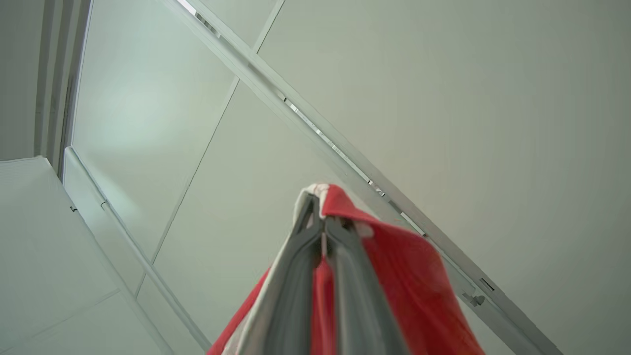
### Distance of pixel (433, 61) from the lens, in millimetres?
427 millimetres

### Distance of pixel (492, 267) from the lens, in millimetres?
452 millimetres

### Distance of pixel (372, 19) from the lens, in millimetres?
455 millimetres

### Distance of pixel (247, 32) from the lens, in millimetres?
550 millimetres

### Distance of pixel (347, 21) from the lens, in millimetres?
464 millimetres

